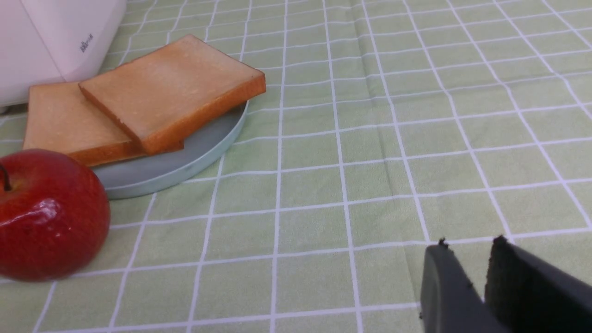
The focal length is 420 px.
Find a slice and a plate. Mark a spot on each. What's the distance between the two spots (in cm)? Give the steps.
Slice: at (175, 88), depth ≈ 35.3 cm
Plate: at (136, 177), depth ≈ 33.8 cm
Offset across the image ≈ 7.9 cm
Depth offset = 35.3 − 33.8 = 1.5 cm
Total distance = √(offset across the image² + depth offset²) = √(7.9² + 1.5²) = 8.0 cm
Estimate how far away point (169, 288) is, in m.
0.260
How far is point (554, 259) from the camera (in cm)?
23.9
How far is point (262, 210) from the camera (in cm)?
29.6
